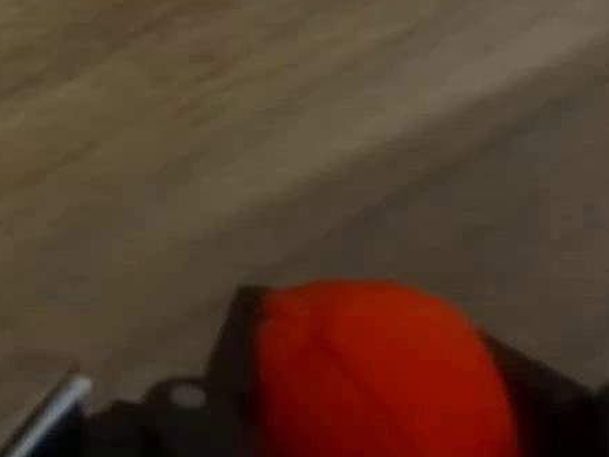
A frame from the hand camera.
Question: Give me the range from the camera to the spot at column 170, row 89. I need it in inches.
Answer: It's 9in away.

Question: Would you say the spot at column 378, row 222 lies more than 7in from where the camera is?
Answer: yes

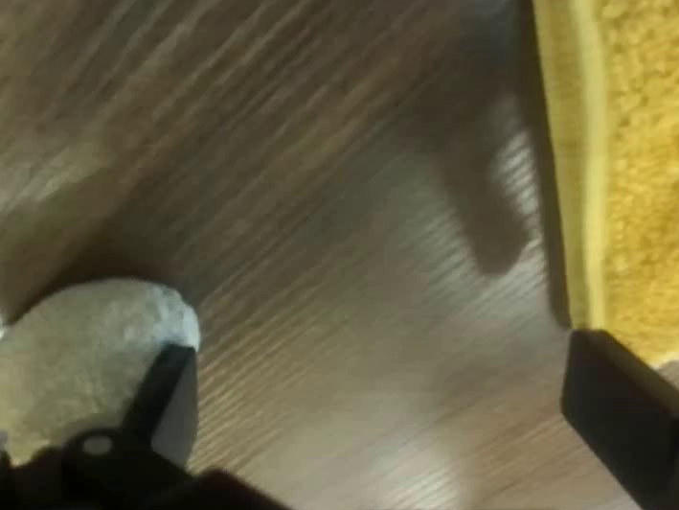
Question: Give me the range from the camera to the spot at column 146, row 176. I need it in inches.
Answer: It's 6in away.

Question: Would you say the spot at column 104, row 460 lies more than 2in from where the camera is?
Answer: yes

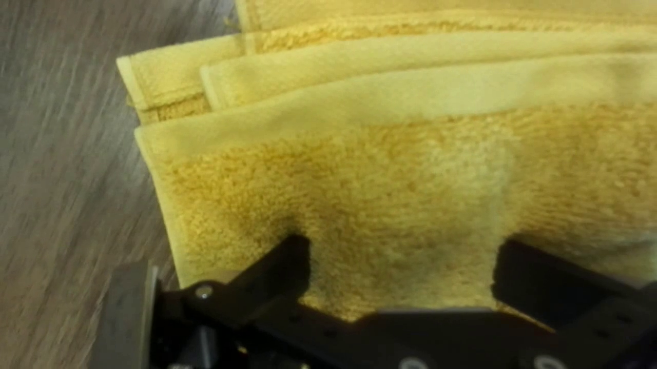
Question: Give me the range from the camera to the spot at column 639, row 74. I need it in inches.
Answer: It's 5in away.

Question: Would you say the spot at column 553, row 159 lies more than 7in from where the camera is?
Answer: no

